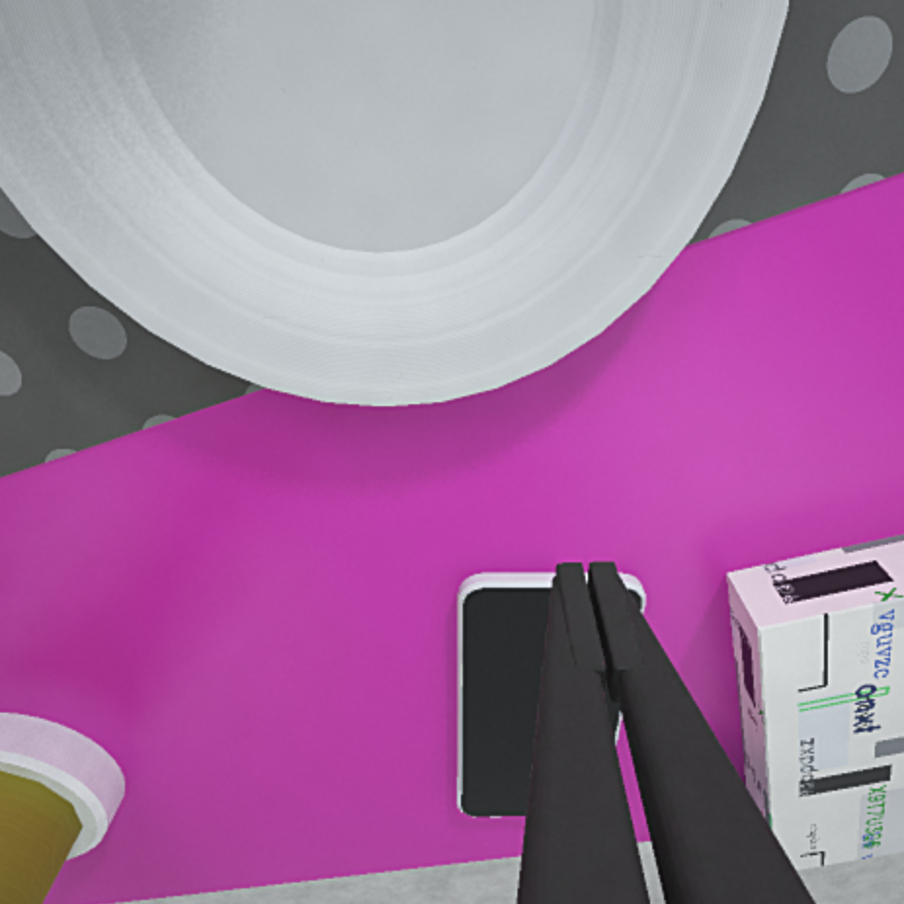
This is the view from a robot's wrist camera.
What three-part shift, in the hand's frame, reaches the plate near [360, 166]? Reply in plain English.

To touch the plate, the robot must shift its gripper 5.2 centimeters to the left, 6.3 centimeters up and 9.8 centimeters forward.

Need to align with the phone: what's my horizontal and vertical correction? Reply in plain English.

To aim the arm at the phone, jog it 1.0 centimeters to the left and 14.2 centimeters down.

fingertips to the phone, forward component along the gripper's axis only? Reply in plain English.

Projected onto the approach axis, the distance from the fingertips to the phone comes to 9.2 centimeters.

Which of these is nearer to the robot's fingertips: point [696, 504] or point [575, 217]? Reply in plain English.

Considering point [696, 504] and point [575, 217], the one nearest the gripper tips turns out to be point [575, 217].

